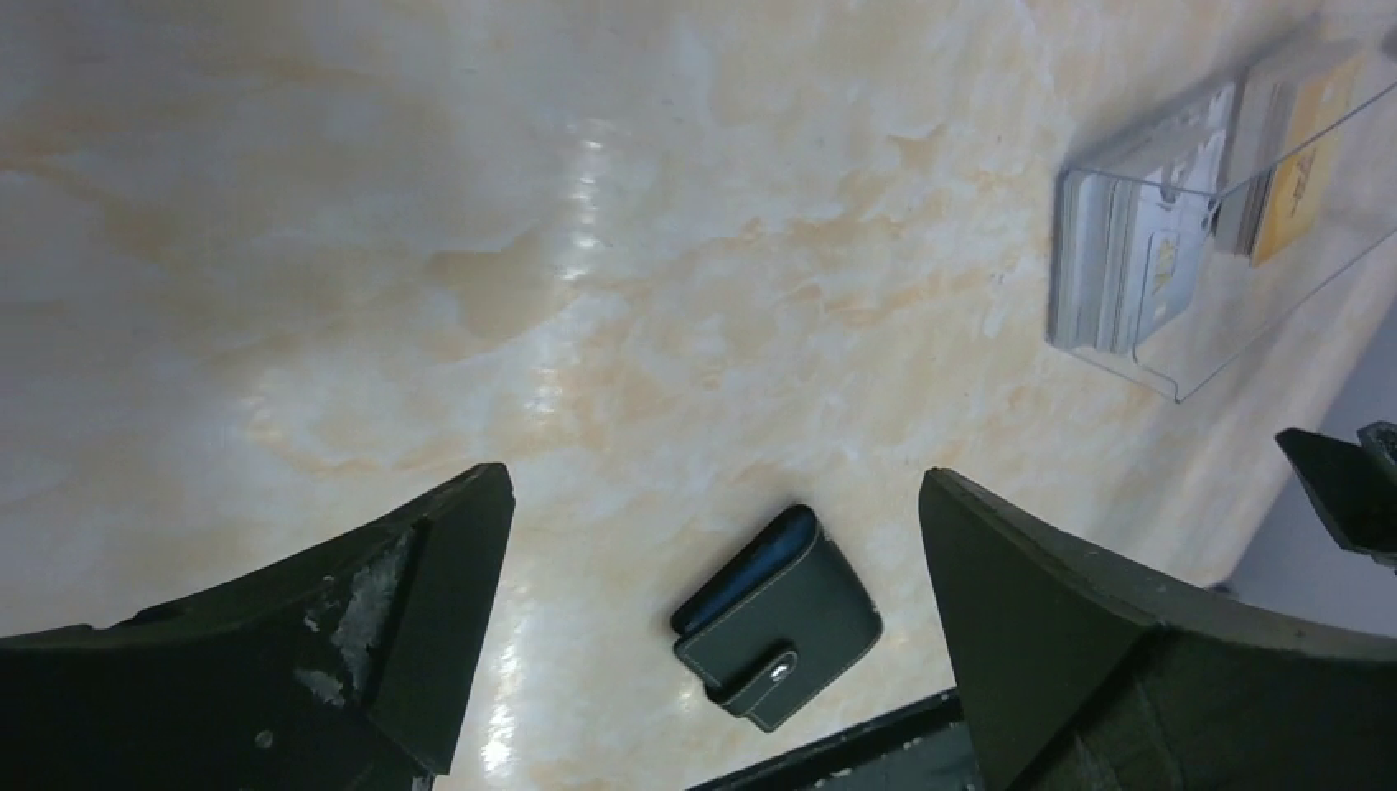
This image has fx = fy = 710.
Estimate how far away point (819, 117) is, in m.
0.22
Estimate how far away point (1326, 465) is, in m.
0.45
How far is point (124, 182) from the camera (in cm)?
13.7
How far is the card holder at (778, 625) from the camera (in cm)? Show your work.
True span: about 7.7 cm
Opposite edges: (704, 682), (848, 563)
Span in pixels = sqrt((848 - 704)^2 + (682 - 563)^2) = 187 px
Depth = focal length * true span / span in pixels = 710 * 7.7 / 187 = 29.2 cm
